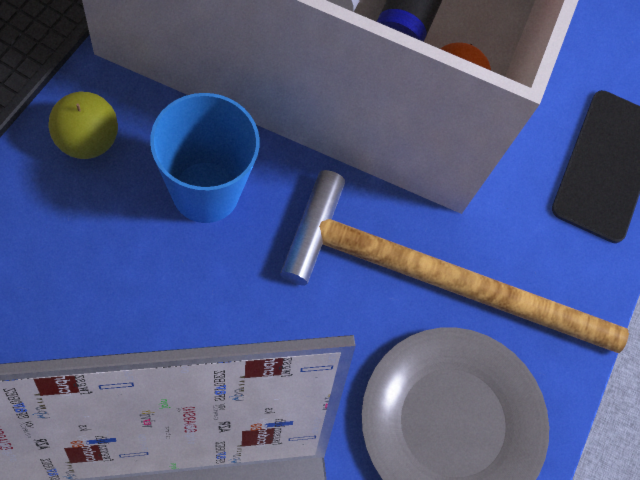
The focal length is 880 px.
What distance is the plate at [454, 410] from the camera at (centimetres)? 79.3
depth of the hammer at [430, 270]
(in centimetres) 81.5
What's the 3D distance the hammer at [430, 270] to the plate at [454, 410] (centimetres)? 12.9
Depth reading at the phone at [603, 170] (centimetres)? 89.3
Is the cup at [205, 153] more than 200 centimetres from where the picture was taken? Return a boolean. false
Estimate depth: the surface at [564, 319]. (in centimetres) 81.4
